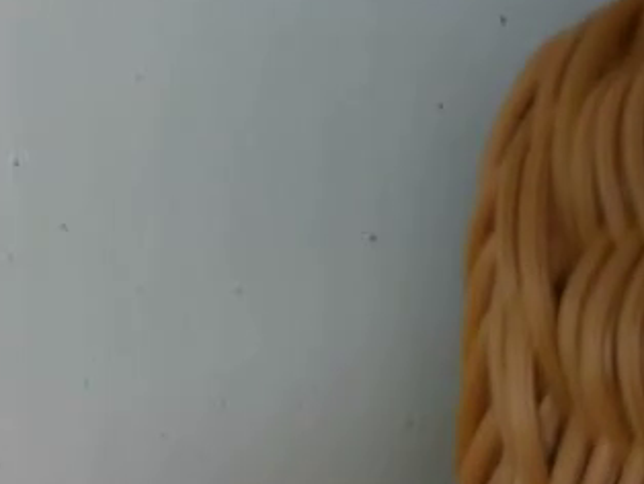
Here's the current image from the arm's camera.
What's the camera's distance to pixel (124, 339) in cm? Answer: ~19.4 cm
Quick one: depth of pixel (152, 234) in cm? Answer: ~19.6 cm
What is the distance between the camera and pixel (126, 341) in cm? Answer: ~19.4 cm
is the camera less than 40 cm away from pixel (37, 454) Answer: Yes
In this picture, how far from the camera is pixel (62, 60) in cm? Answer: ~18.8 cm
What's the length of the vector from pixel (37, 454) to pixel (126, 341) in cm? Answer: ~2.2 cm
What depth would a depth sensor at the camera report for pixel (85, 83) in cm? Answer: ~19.0 cm
